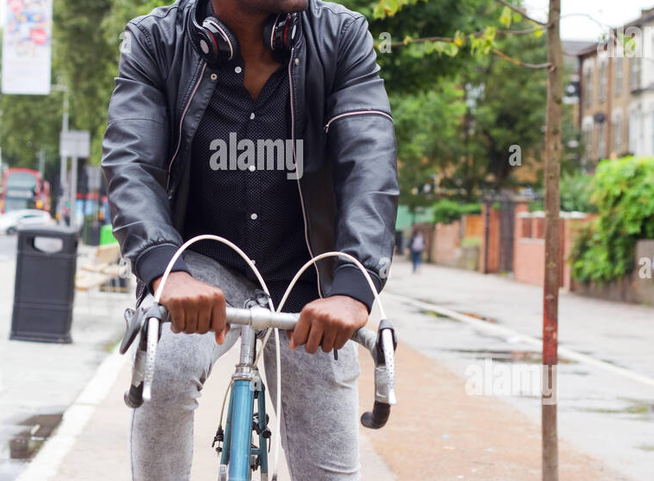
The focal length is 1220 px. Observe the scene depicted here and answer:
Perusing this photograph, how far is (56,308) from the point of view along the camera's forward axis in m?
12.3

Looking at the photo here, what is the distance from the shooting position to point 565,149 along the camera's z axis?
163 ft

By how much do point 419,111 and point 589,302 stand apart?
16.1m

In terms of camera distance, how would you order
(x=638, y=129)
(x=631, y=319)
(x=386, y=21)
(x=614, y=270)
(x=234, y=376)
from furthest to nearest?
(x=638, y=129) → (x=614, y=270) → (x=631, y=319) → (x=386, y=21) → (x=234, y=376)

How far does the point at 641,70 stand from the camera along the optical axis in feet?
154

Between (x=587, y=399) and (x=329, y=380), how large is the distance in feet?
24.7

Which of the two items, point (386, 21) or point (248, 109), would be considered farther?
point (386, 21)

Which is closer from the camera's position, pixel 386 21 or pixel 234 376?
pixel 234 376

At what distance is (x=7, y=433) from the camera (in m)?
7.02

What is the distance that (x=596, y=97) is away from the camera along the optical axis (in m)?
53.8

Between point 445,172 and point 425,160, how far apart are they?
3.61 feet

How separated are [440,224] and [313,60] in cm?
4728

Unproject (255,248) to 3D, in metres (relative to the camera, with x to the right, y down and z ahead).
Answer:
(-0.16, 0.02, 2.81)

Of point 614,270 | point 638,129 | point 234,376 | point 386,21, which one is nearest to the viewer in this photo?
point 234,376

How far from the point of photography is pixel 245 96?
9.14 feet

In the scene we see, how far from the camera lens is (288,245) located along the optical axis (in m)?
2.84

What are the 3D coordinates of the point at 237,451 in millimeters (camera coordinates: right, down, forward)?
(-179, 423, 2444)

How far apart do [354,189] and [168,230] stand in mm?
418

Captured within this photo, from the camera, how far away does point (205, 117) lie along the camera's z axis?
278 cm

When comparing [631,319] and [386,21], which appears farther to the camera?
[631,319]

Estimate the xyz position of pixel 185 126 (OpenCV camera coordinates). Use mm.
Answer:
(-321, -258, 2744)

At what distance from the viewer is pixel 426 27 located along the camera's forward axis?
661 inches

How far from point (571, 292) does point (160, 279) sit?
25557 mm
